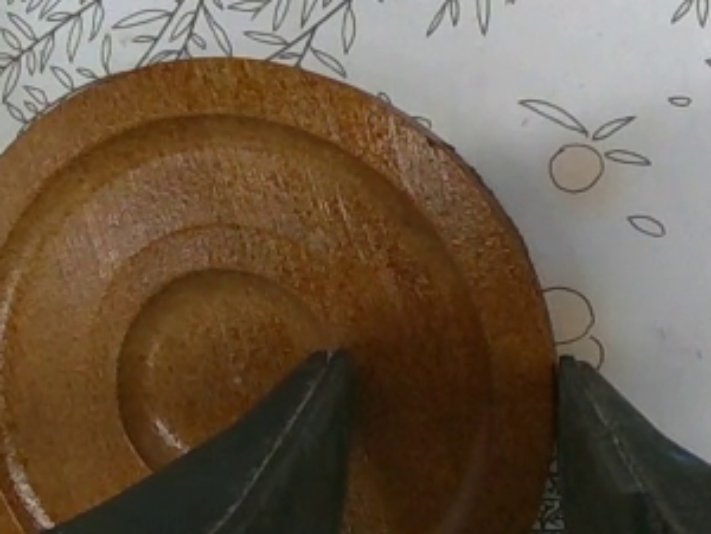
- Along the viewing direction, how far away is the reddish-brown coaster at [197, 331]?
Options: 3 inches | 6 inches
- 6 inches
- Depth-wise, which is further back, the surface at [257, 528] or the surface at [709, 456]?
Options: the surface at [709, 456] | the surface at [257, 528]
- the surface at [709, 456]
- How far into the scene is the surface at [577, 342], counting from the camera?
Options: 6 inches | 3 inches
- 6 inches
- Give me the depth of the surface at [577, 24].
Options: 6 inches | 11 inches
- 6 inches
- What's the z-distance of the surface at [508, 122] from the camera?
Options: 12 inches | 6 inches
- 6 inches
